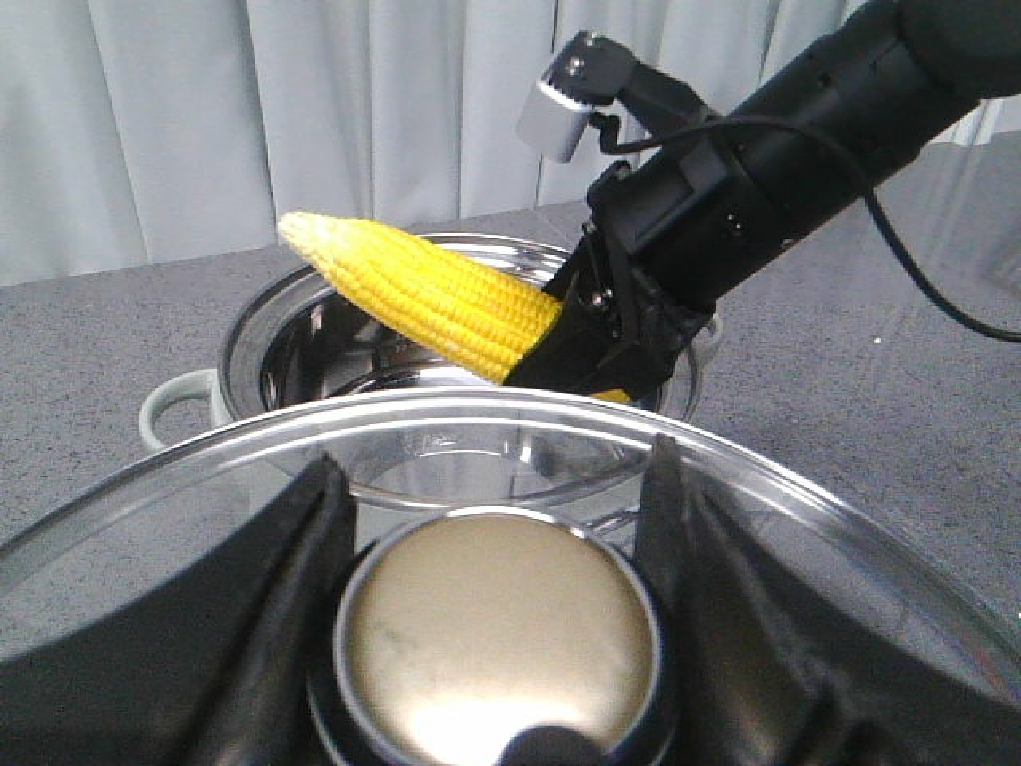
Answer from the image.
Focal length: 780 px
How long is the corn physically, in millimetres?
141 mm
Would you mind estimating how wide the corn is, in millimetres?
44 mm
